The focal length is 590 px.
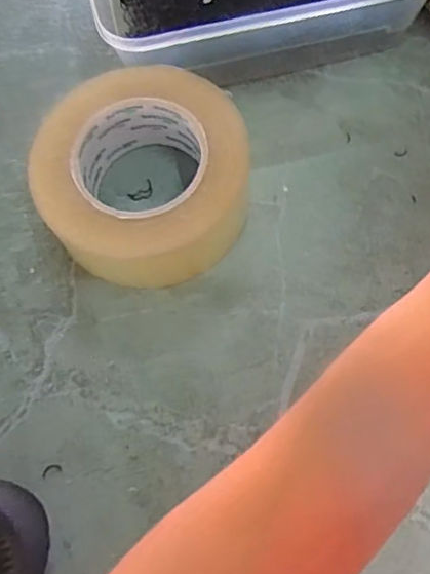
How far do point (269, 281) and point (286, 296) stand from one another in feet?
0.046

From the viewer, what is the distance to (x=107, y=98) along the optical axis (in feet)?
1.212

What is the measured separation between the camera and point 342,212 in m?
0.382

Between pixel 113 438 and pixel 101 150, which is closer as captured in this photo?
pixel 113 438

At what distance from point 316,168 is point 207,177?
90 millimetres

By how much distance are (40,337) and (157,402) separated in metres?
0.084

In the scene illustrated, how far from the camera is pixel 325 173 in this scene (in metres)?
0.391

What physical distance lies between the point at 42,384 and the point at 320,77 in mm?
282

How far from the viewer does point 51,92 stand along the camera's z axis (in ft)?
1.414

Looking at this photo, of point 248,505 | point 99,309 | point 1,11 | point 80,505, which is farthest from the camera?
point 1,11

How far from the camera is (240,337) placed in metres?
0.357

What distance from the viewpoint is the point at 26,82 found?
0.436m

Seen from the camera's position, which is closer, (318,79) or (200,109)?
(200,109)

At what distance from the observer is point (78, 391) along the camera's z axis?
14.01 inches

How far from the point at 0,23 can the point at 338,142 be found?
11.26 inches

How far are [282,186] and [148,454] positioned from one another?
0.186 meters

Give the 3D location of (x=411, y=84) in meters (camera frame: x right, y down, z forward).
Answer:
(0.142, -0.146, 0.411)

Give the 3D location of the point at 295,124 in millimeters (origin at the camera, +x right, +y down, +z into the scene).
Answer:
(56, -113, 403)

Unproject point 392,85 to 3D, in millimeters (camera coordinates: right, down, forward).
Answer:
(128, -145, 411)

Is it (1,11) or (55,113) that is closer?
(55,113)

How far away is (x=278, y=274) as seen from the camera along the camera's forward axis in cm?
36.9

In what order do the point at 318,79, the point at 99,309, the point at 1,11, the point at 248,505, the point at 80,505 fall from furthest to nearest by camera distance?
the point at 1,11
the point at 318,79
the point at 99,309
the point at 80,505
the point at 248,505

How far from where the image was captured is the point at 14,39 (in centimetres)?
45.3
